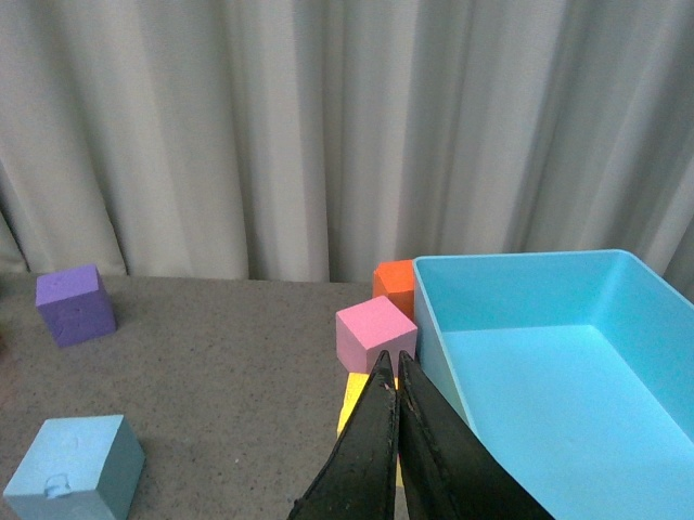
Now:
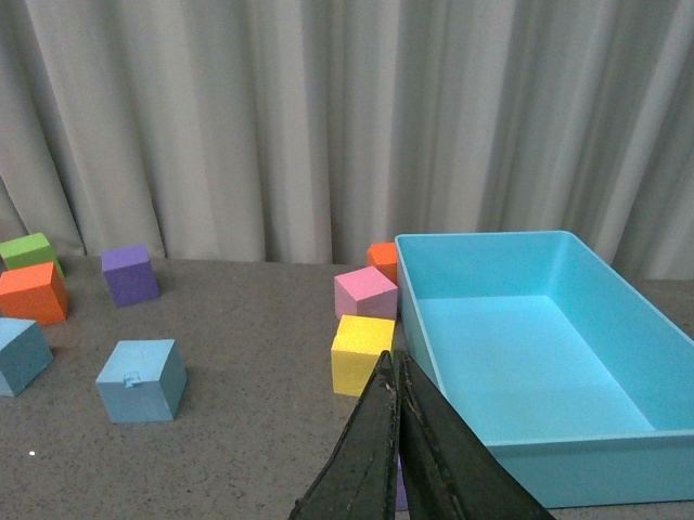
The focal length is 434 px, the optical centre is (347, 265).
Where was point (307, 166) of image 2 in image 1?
[299, 166]
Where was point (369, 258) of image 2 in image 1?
[377, 281]
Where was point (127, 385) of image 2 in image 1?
[50, 496]
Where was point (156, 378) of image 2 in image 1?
[93, 484]
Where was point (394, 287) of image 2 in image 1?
[412, 327]
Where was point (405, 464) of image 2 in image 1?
on the gripper
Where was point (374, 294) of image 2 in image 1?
[388, 338]
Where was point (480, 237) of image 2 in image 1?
[517, 259]
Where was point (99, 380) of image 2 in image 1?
[9, 491]
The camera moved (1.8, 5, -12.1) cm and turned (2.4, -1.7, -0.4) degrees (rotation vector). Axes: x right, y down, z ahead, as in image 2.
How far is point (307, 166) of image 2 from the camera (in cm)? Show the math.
In image 1: (299, 166)
Lens distortion: small
Without the rotation = (299, 166) rotated by (-2.4, 1.7, 0.4) degrees = (313, 185)
Shift in y = 185 - 166 = 19 px
Pixels from centre = 185 - 265 = -80 px
Depth = (focal length · move down - pixels from centre · move ahead) / shift = (434 · 5 - (-80) · (-12.1)) / 19 = (2170 - 968) / 19 = 1202 / 19 = 63.3 cm
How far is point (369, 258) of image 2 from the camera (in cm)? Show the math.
In image 1: (377, 281)
Lens distortion: small
Without the rotation = (377, 281) rotated by (-2.4, 1.7, 0.4) degrees = (390, 300)
Shift in y = 300 - 258 = 42 px
Pixels from centre = 300 - 265 = 35 px
Depth = (focal length · move down - pixels from centre · move ahead) / shift = (434 · 5 - 35 · (-12.1)) / 42 = (2170 - (-423.5)) / 42 = 2593.5 / 42 = 61.8 cm
